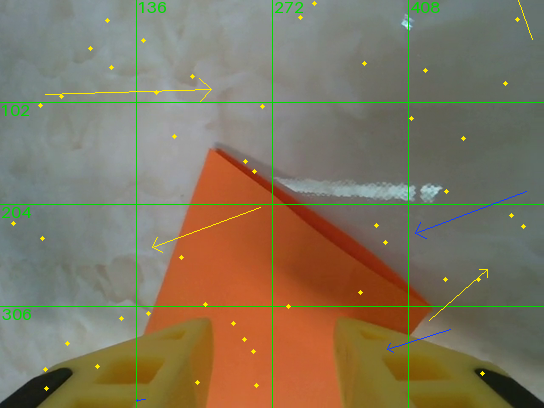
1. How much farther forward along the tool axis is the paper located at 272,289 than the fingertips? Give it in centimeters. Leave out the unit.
3.0
